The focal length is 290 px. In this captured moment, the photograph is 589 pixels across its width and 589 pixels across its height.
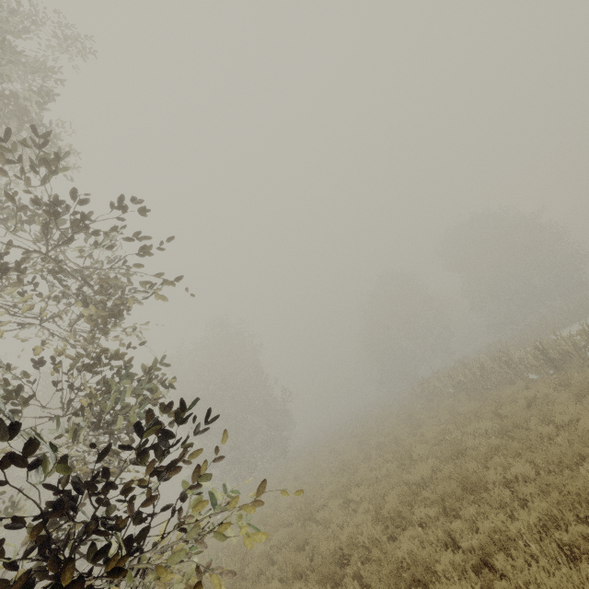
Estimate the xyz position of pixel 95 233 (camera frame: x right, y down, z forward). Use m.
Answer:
(-2.72, -0.84, 4.02)

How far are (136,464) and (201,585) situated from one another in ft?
3.83

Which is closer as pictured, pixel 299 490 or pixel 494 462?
pixel 299 490

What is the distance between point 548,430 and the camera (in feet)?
24.5

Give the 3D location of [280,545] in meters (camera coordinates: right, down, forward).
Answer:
(-0.45, 7.96, 9.34)

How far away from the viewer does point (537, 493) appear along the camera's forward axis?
574 cm

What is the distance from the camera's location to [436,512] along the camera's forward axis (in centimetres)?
646

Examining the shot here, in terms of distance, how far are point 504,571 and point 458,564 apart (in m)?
1.13

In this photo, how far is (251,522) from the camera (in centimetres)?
1312

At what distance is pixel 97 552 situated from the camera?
2152 millimetres

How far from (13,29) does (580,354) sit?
20749 mm

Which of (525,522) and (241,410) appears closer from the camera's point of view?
(525,522)

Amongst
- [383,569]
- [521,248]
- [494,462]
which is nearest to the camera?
[383,569]

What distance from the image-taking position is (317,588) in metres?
5.58

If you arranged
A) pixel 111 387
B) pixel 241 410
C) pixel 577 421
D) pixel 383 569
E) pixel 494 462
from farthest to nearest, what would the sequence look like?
pixel 241 410
pixel 577 421
pixel 494 462
pixel 383 569
pixel 111 387

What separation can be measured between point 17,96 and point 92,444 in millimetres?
8006

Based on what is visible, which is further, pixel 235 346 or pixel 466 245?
pixel 466 245

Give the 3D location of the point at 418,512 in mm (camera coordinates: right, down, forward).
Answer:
(2739, 4815, 6516)

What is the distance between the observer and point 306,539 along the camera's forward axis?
858 centimetres
